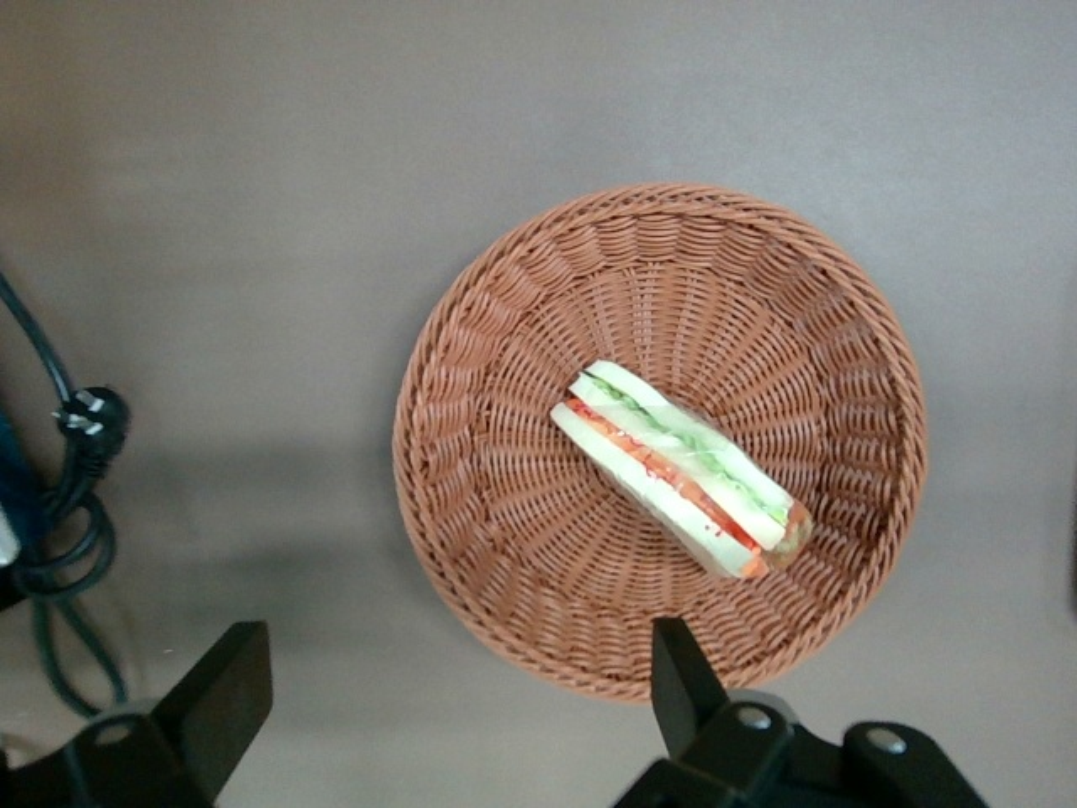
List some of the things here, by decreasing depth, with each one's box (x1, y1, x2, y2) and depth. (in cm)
black power cable: [0, 256, 130, 717], 39.2 cm
brown wicker basket: [394, 185, 926, 700], 38.6 cm
wrapped sandwich: [552, 360, 813, 577], 29.5 cm

